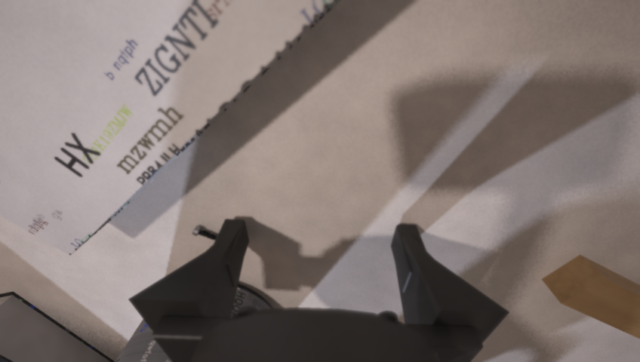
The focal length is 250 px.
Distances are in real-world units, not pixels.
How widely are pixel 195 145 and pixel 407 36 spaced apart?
83 mm

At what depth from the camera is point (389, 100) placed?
3.35 inches

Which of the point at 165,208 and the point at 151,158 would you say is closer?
the point at 151,158

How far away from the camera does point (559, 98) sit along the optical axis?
82 millimetres

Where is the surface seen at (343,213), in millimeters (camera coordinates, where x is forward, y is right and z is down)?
(111, 10, 14)

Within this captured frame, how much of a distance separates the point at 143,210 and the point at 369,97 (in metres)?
0.111

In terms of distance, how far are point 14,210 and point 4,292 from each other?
126 millimetres

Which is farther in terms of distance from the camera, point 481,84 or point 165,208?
point 165,208

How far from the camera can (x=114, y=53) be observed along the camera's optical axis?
0.202 feet

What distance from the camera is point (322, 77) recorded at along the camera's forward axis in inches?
3.25

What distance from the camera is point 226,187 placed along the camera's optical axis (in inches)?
4.23

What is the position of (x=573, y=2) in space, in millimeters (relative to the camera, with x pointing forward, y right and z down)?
(69, 68, -48)

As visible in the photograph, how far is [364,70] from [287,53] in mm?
25

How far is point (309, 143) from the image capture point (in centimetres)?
9.5

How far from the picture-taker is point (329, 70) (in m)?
0.081

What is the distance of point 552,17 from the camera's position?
0.232 ft
